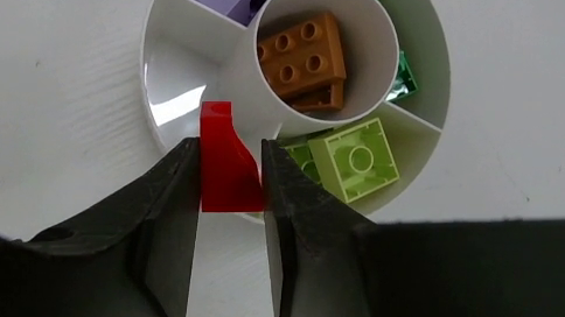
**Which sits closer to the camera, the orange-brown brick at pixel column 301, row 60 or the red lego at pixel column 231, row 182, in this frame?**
the red lego

